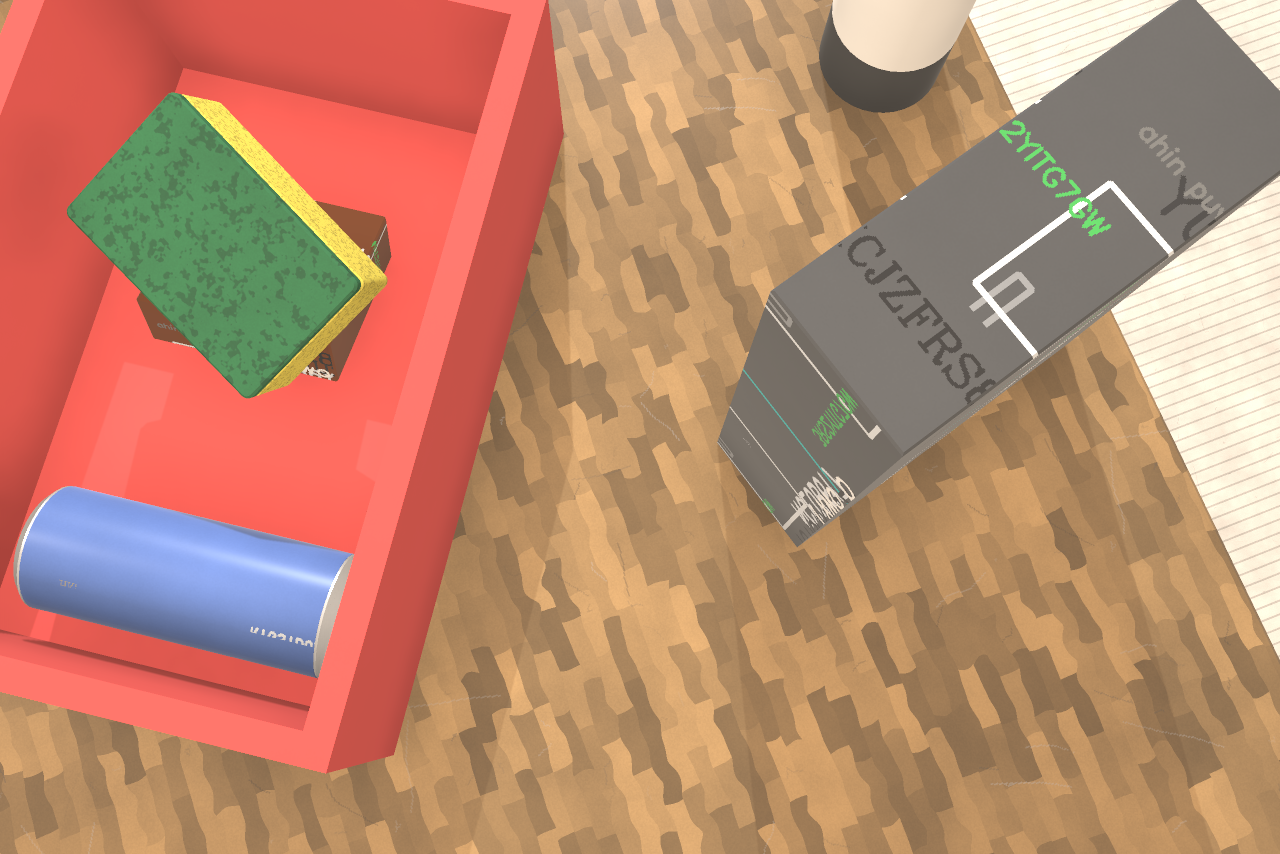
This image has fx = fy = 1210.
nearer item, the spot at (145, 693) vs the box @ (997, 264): the box @ (997, 264)
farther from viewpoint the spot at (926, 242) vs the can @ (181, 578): the can @ (181, 578)
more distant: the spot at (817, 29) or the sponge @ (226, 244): the spot at (817, 29)
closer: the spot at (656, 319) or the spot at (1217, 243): the spot at (656, 319)
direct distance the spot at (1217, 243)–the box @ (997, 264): 1.311 m
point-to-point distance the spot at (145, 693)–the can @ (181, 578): 0.079 m
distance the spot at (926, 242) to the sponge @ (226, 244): 0.270 m
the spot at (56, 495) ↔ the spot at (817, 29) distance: 0.412 m
